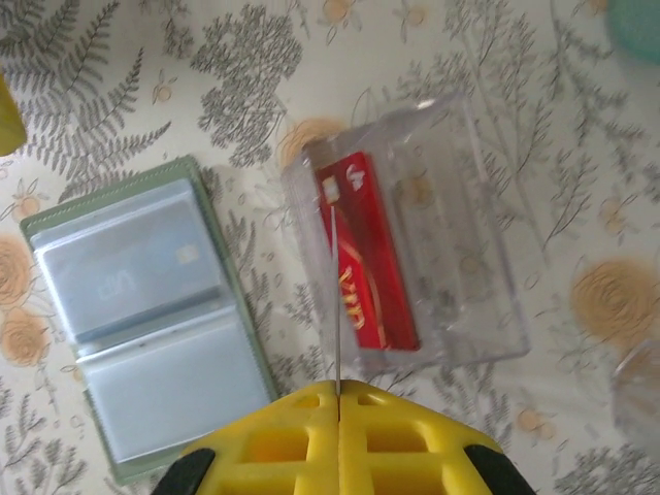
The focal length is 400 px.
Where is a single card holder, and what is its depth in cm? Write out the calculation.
Position in the image: (154, 402)
Edge pixels: (72, 350), (239, 286)
Span in the image = sqrt((239 - 72)^2 + (350 - 286)^2) = 179 px
True span: about 9.8 cm
Depth = focal length * true span / span in the image = 400 * 9.8 / 179 = 21.9 cm
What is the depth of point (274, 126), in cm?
21.6
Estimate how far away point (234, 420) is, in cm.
21.6
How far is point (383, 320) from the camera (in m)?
0.178
